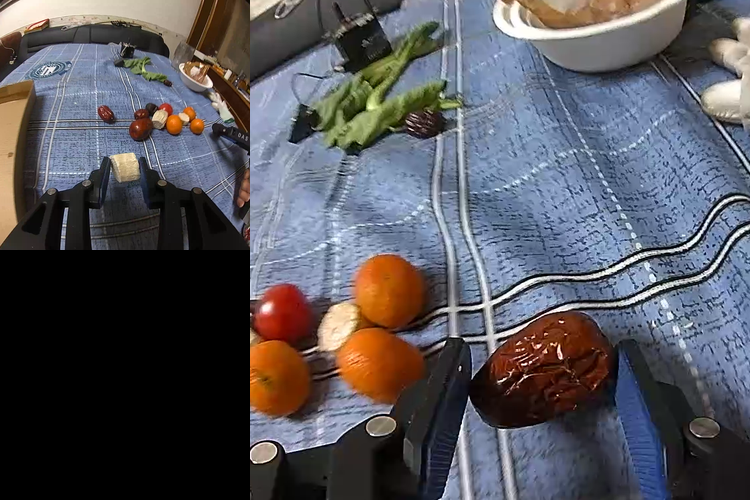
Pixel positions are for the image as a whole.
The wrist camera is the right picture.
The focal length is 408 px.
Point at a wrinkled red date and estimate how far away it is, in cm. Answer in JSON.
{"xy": [548, 390], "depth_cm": 10.8}
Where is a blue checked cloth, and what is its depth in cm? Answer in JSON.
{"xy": [611, 197], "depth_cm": 18.1}
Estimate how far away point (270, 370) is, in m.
0.143
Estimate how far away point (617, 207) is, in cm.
17.7
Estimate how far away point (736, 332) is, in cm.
13.2
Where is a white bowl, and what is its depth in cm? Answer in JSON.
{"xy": [598, 12], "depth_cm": 23.3}
